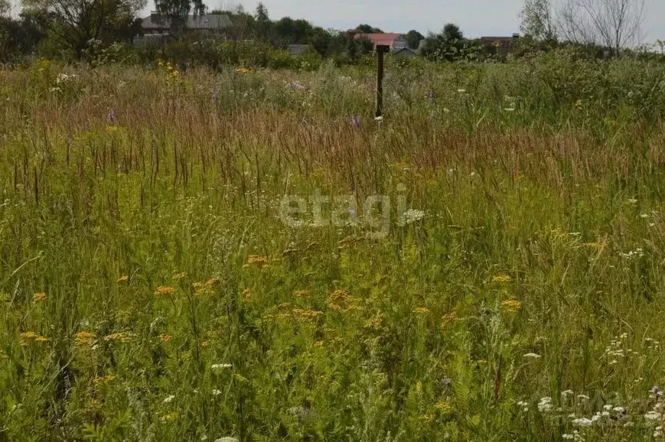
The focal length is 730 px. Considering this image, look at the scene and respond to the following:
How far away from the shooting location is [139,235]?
3.69 meters

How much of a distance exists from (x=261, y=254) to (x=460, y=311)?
106 cm

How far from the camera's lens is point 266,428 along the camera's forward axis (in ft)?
7.10

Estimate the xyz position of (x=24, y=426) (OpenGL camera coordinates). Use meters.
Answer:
(-0.85, -0.57, -2.05)

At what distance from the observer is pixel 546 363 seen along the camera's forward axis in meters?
2.56

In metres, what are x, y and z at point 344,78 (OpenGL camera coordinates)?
(0.18, 2.06, -10.48)

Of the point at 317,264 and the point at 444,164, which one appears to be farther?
the point at 444,164

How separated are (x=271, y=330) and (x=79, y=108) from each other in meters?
5.10

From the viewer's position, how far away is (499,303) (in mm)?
2538

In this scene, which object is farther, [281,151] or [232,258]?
[281,151]

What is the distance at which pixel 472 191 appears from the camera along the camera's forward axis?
174 inches

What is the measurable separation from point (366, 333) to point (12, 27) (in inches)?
1945

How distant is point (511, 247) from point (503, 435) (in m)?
1.70

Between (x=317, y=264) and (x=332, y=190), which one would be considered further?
(x=332, y=190)

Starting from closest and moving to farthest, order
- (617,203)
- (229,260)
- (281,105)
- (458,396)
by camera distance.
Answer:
(458,396) → (229,260) → (617,203) → (281,105)

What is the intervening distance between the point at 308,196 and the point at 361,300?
1.89m

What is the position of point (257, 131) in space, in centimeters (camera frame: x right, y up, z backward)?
(-62, 75, -605)

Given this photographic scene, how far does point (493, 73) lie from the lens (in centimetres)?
983

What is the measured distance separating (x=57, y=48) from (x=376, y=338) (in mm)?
42244

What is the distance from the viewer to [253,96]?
948 centimetres

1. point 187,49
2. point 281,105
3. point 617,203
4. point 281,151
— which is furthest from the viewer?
point 187,49

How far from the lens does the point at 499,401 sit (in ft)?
7.05

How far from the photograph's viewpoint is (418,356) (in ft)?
7.90
